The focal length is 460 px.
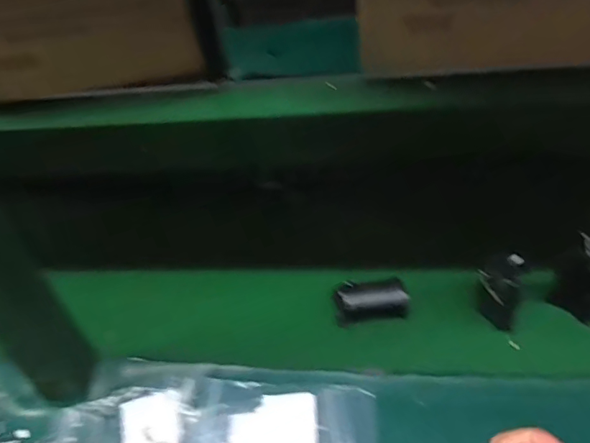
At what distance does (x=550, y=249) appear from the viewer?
664 millimetres

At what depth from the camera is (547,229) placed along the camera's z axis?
67.2 cm

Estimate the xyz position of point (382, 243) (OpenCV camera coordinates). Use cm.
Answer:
(15.0, 3.7, 79.2)

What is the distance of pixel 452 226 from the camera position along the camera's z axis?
29.61 inches

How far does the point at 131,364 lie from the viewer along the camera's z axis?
0.453 m

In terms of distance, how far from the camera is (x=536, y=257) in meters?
0.669

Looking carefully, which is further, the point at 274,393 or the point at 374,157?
the point at 374,157

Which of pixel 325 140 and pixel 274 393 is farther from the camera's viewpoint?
pixel 325 140

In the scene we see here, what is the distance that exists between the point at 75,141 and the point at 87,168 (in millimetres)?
43

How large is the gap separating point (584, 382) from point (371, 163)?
1.622ft

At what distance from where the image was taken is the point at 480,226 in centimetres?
72.8

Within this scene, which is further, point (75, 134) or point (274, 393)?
point (75, 134)

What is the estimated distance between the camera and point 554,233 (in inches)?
26.25

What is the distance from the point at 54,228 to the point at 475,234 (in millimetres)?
621

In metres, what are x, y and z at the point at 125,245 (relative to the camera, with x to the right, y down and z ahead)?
(-0.258, 0.037, 0.708)

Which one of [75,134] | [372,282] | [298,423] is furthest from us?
[75,134]

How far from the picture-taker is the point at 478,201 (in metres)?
0.729

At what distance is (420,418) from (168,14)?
0.741 metres

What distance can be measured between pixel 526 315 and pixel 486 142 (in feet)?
1.140

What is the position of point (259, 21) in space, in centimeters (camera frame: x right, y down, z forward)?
(-9.9, -56.4, 131.0)

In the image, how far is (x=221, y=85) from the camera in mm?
944

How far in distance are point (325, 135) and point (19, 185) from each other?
490mm

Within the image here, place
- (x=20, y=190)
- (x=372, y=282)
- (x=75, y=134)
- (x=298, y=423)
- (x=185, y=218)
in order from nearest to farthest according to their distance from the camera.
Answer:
(x=298, y=423) < (x=372, y=282) < (x=20, y=190) < (x=75, y=134) < (x=185, y=218)
